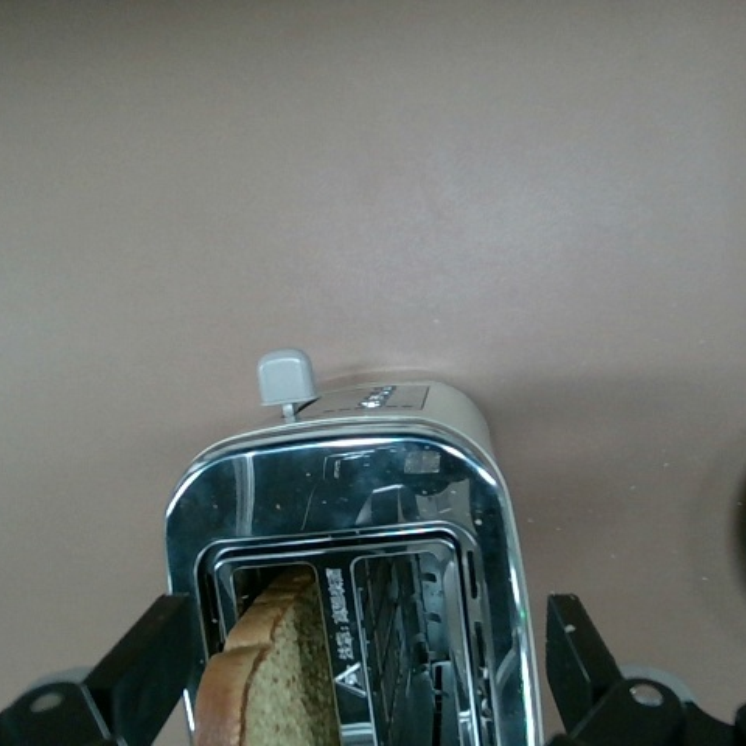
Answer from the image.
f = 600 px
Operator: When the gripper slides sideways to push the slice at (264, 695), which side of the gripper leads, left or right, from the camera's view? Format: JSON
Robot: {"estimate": "left"}
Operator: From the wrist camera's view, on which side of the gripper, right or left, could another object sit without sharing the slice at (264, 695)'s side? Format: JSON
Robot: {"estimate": "right"}
